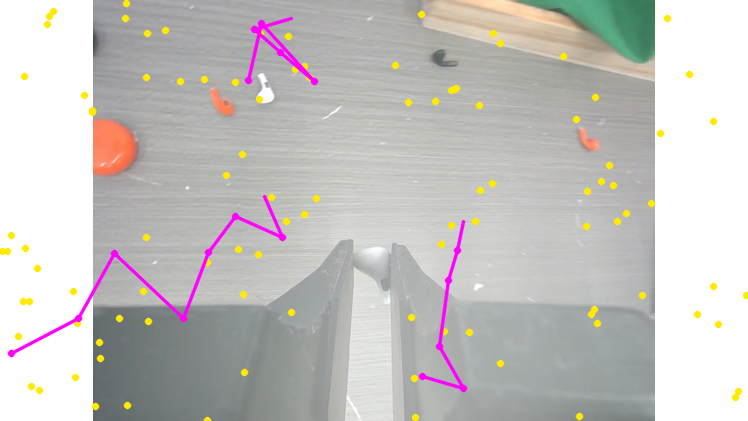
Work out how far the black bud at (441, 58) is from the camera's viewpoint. Roughly 39cm.
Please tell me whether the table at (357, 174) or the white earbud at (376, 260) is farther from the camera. The table, by depth.
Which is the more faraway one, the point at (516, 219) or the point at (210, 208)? The more distant is the point at (516, 219).
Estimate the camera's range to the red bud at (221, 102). Its depth is about 33cm.
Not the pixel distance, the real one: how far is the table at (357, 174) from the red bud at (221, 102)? About 15cm apart.
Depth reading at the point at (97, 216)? Its depth is about 30cm.
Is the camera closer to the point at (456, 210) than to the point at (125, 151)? No
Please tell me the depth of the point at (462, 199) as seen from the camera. Depth: 38cm.
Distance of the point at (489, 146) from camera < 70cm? Yes
